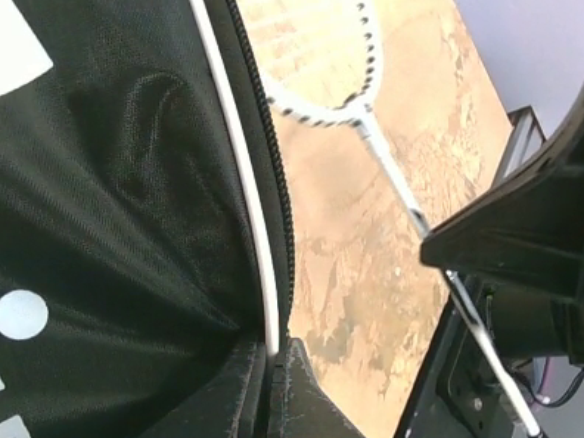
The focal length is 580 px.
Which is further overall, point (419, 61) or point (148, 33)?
point (419, 61)

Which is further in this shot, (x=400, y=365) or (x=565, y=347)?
(x=565, y=347)

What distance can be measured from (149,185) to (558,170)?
0.182 m

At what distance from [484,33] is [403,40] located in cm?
18.7

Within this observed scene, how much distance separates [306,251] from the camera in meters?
0.345

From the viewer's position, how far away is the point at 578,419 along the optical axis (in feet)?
1.945

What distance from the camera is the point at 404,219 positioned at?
0.433m

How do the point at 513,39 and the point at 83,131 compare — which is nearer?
the point at 83,131

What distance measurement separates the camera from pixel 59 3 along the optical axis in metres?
0.134

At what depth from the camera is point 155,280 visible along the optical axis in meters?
0.139

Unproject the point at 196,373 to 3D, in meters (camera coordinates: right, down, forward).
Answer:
(-0.023, 0.037, 0.136)

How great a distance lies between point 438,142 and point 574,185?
0.256 m

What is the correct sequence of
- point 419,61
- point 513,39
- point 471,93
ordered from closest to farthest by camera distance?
1. point 419,61
2. point 471,93
3. point 513,39

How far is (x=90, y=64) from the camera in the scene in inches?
5.40

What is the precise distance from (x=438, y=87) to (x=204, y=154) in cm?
42.8

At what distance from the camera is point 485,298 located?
1.542ft

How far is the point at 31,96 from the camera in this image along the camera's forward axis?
0.136 meters

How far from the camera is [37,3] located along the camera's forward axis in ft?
0.438

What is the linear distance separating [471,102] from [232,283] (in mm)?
489

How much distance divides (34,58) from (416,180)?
0.360 m

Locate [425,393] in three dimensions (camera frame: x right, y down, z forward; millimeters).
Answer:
(95, 124, 402)

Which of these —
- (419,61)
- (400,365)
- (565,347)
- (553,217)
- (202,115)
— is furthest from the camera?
(419,61)

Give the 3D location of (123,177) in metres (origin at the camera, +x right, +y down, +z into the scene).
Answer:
(-0.041, -0.010, 0.140)
